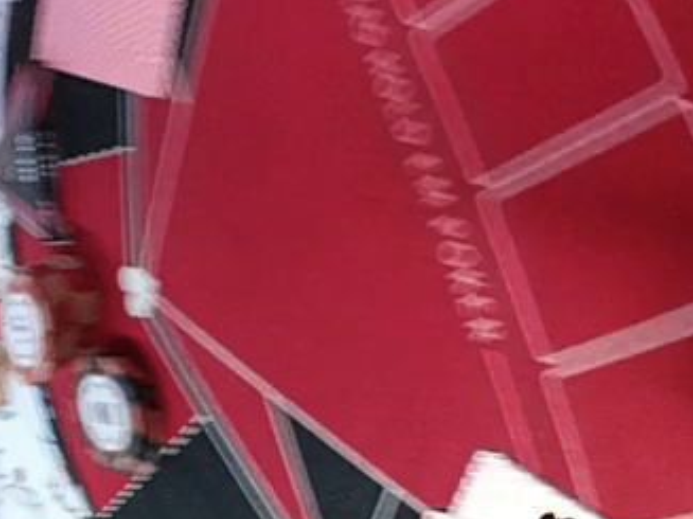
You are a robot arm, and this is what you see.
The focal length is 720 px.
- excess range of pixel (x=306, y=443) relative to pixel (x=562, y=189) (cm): 4.9
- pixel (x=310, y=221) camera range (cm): 17.2
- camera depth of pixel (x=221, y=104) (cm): 18.9
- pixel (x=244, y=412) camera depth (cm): 19.5
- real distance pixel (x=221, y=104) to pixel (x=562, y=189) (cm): 9.8
